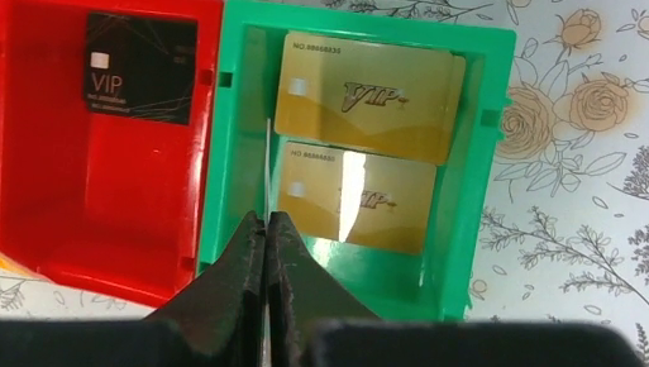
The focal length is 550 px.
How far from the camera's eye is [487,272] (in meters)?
0.318

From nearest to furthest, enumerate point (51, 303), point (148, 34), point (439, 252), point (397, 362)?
point (397, 362) < point (439, 252) < point (148, 34) < point (51, 303)

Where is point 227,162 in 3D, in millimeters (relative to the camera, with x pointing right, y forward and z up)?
(-45, 245, 10)

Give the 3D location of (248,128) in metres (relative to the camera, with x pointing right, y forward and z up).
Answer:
(-0.037, 0.262, 0.027)

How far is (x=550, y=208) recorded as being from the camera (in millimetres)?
305

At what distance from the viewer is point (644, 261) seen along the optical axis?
0.996 ft

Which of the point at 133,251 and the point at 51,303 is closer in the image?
the point at 133,251

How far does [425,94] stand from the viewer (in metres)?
0.278

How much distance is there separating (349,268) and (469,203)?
0.360ft

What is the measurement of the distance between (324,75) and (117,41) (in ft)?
0.403

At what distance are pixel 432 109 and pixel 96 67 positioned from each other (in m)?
0.192

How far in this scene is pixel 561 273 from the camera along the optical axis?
1.024 feet

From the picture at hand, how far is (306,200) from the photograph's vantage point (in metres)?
0.318

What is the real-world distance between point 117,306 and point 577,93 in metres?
0.311

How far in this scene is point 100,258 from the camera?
0.319 meters

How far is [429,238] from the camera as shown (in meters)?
0.299

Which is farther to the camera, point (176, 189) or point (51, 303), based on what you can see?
point (51, 303)

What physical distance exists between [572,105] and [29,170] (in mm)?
292

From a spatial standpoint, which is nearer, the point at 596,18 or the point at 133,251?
the point at 596,18

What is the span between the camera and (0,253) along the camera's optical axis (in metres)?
0.279

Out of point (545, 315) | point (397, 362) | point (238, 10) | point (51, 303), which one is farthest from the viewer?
point (51, 303)

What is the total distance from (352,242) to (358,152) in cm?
5.3

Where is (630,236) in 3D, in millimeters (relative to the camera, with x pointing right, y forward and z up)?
(158, 302, -27)
